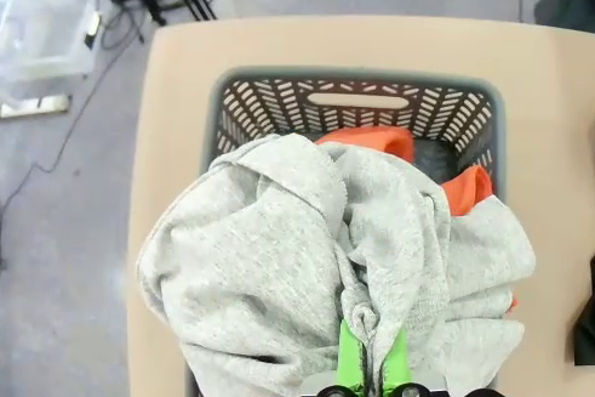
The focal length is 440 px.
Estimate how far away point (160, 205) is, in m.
0.435
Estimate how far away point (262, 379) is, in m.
0.145
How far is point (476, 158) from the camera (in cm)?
36.0
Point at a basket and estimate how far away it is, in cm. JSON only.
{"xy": [452, 115], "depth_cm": 37.4}
